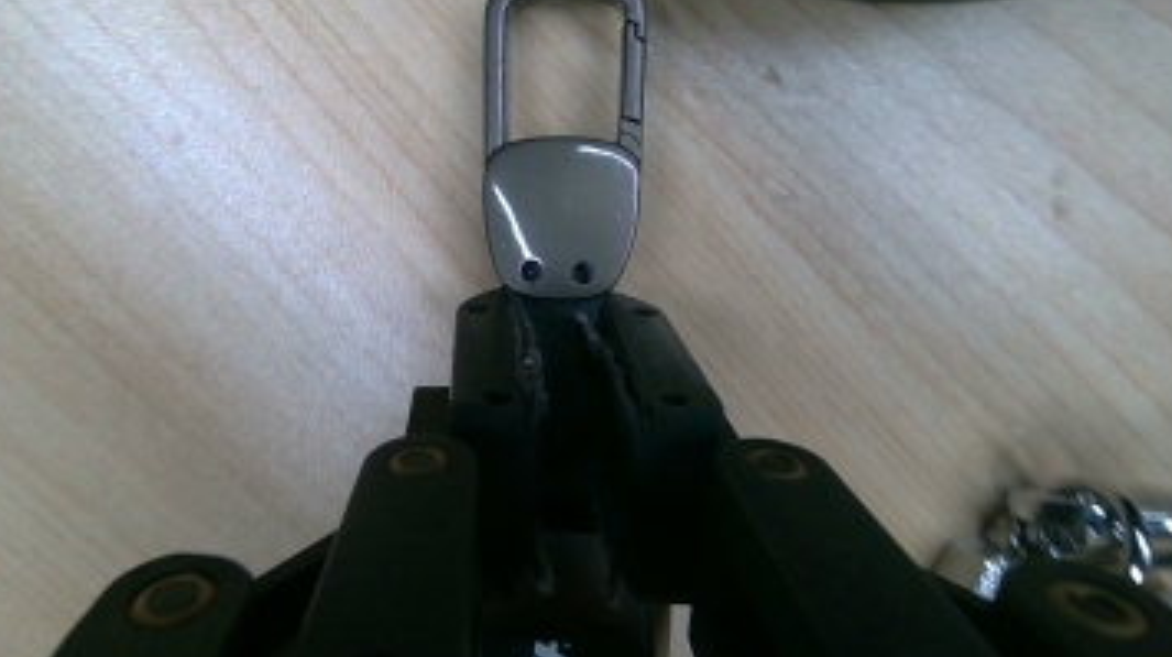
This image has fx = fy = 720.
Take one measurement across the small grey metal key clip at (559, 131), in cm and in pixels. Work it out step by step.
Physical span ≈ 1.9 cm
Edge pixels: (488, 130), (639, 133)
Span in pixels = √((639 - 488)² + (133 - 130)²) = 151 px
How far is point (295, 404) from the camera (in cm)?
11.7
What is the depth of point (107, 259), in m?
0.112
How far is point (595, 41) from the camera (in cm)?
10.1
